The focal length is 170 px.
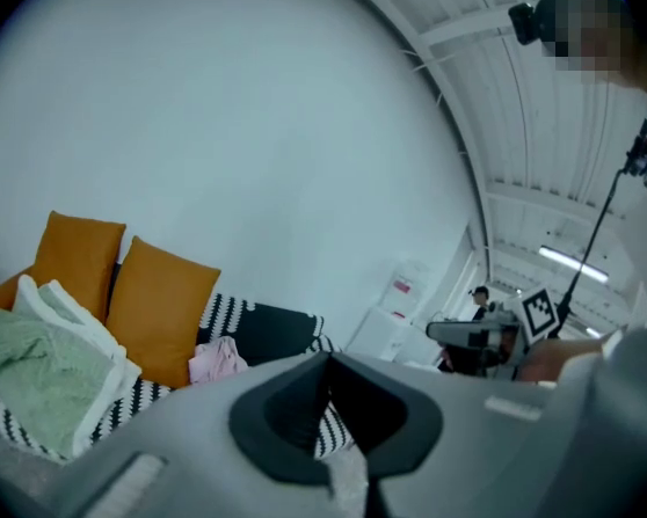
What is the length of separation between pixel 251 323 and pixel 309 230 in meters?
0.60

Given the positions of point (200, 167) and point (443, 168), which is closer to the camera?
point (200, 167)

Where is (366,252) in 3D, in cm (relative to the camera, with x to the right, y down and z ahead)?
(31.3, -5.1, 124.4)

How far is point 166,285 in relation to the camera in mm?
544

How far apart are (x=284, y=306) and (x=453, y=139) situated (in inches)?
90.55

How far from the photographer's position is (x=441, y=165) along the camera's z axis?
1.42m

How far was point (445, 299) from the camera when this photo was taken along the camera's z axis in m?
3.11

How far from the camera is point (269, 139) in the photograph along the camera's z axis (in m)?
0.73

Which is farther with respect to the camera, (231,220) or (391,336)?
(391,336)

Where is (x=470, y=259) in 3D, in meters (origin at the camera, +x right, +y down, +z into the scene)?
(3.204, -0.037, 3.201)

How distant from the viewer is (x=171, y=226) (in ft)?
2.03

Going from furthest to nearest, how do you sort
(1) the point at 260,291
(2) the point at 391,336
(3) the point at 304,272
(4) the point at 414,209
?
(4) the point at 414,209, (2) the point at 391,336, (3) the point at 304,272, (1) the point at 260,291

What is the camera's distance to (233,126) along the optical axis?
24.89 inches

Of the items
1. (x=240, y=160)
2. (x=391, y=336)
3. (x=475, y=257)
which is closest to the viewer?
(x=240, y=160)

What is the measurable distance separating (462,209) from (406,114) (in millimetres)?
1454

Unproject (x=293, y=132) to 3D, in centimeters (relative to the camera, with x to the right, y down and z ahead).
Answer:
(-14.5, -63.4, 77.2)

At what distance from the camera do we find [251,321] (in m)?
0.86

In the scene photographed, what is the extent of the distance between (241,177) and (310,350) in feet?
3.54

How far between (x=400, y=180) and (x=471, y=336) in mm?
1305

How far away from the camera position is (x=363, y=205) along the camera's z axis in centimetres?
111.1

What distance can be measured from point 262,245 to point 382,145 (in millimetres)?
1000

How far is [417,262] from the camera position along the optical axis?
1.37 meters
